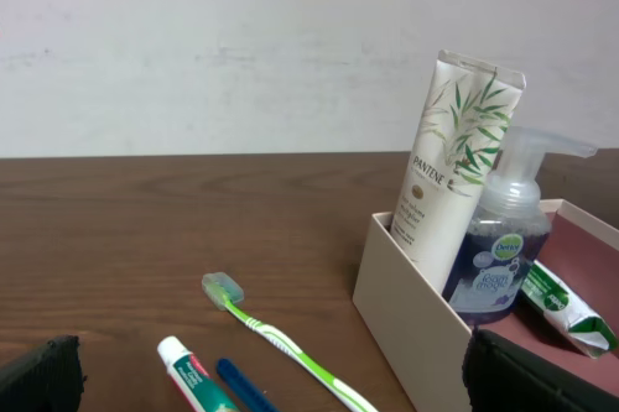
Q1. Which one's nearer to the gripper jaws — the bottle at 508,229 or the tube at 476,88? Tell me briefly.
A1. closer: the tube

Q2. What's the approach distance from the fingertips to the toothpaste at 568,314? Tell me briefly.
A2. Roughly 16.3 centimeters.

Q3. In which lateral direction, left or right, does the toothpaste at 568,314 sit relative to the gripper? Tell me briefly.
A3. Right, judging by the image.

